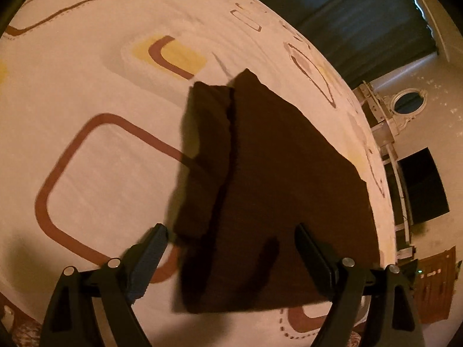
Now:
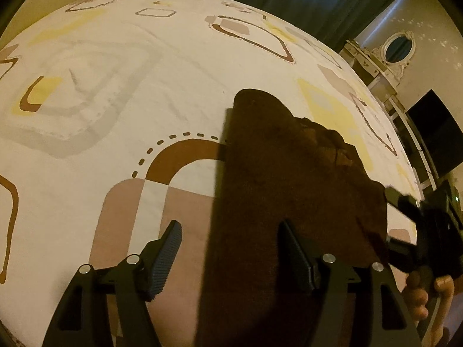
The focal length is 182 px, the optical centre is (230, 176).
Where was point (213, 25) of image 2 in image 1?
[292, 57]
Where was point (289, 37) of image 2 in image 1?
[331, 80]
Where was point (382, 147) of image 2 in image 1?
[376, 189]
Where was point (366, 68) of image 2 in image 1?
[373, 112]
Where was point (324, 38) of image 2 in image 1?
[345, 72]
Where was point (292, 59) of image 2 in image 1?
[335, 106]
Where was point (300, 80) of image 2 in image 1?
[341, 127]
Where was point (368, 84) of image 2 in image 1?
[371, 127]
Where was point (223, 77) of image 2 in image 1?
[313, 119]
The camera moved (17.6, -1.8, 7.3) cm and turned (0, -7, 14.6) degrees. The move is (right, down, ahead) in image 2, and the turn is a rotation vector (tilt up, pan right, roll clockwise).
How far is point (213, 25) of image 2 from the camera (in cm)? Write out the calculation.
Match in image 1: (292, 57)
Lens distortion: too large to triangulate
Estimated depth ~ 33.1 cm
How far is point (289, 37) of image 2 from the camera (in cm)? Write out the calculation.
Match in image 1: (331, 80)
Lens distortion: too large to triangulate
Estimated depth ~ 54.9 cm
